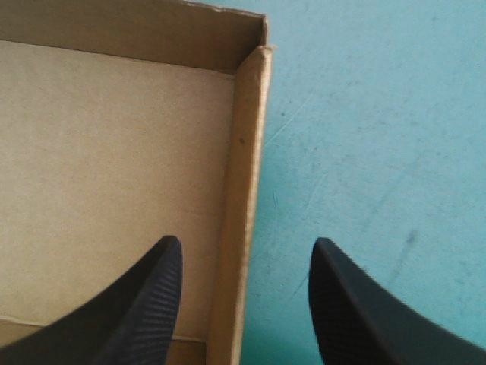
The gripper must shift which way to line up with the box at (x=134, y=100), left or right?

left

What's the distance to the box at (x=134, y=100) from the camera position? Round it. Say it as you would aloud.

twenty-four centimetres

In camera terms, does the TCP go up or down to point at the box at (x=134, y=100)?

up

